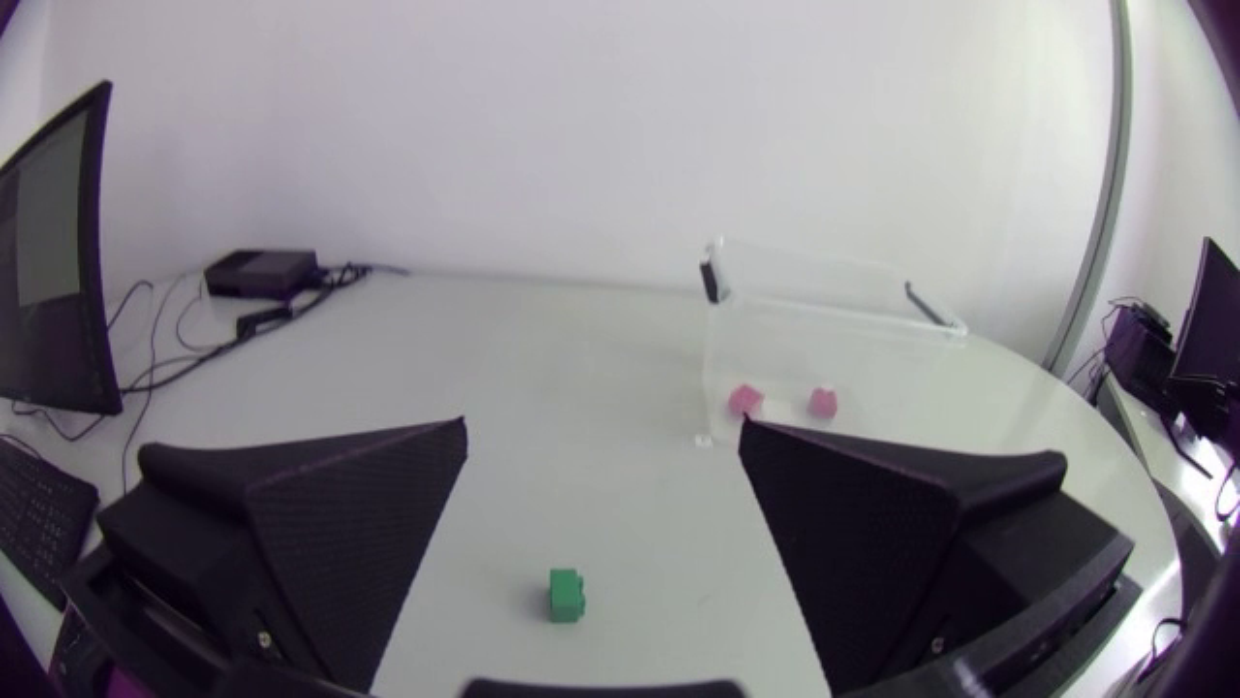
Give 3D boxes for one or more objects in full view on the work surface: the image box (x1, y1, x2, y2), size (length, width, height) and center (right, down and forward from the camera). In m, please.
green block: [548, 568, 585, 622]; [0.030, 0.023, 0.034]; [-0.037, 0.181, 0.279] m

